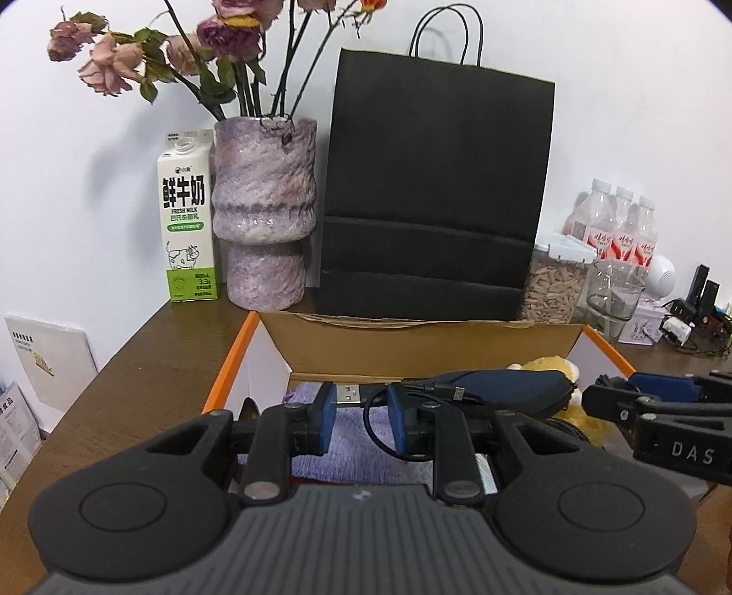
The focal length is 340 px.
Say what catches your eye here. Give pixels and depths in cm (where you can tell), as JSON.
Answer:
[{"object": "black paper bag", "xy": [435, 201], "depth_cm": 37.2}, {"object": "short black USB cable", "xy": [349, 393]}, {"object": "purple cloth", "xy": [352, 450]}, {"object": "open cardboard box", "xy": [421, 347], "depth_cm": 30.7}, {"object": "milk carton", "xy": [187, 219], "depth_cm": 39.4}]

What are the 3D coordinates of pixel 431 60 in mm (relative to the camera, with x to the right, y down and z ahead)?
(77, -277, 306)

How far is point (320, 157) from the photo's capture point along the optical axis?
42.8 cm

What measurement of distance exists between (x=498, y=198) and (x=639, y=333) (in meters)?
0.33

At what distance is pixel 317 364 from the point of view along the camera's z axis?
311 millimetres

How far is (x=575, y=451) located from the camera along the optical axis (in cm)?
6.8

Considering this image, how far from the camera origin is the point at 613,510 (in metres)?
0.04

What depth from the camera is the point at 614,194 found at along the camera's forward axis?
443 mm

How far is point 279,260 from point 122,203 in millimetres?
351

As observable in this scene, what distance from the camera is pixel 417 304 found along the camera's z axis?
42.1cm

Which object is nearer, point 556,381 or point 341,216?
point 556,381

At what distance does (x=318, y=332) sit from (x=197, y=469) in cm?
23.4

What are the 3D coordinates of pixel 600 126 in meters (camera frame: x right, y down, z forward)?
(0.390, -0.296, 0.403)

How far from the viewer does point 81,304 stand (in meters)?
0.57

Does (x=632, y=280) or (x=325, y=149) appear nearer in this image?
(x=325, y=149)

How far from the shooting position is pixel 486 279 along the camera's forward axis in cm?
40.5

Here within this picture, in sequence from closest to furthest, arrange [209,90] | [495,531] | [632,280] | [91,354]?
[495,531], [209,90], [632,280], [91,354]

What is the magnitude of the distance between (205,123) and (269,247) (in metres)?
0.24
